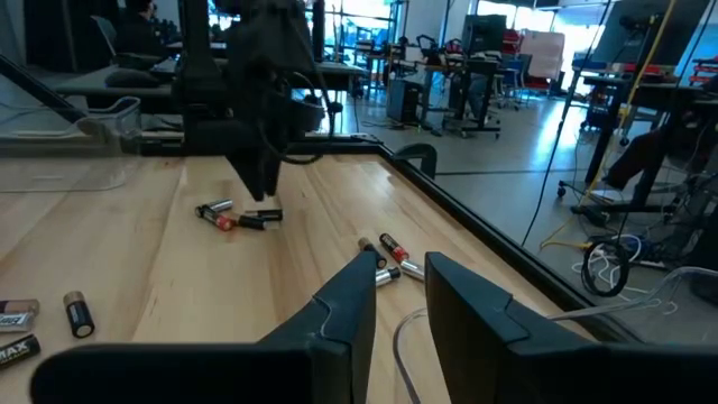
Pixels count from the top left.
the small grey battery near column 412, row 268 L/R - Right
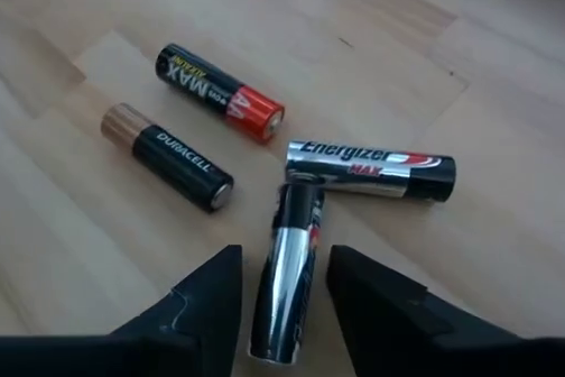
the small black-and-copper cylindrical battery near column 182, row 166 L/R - Left
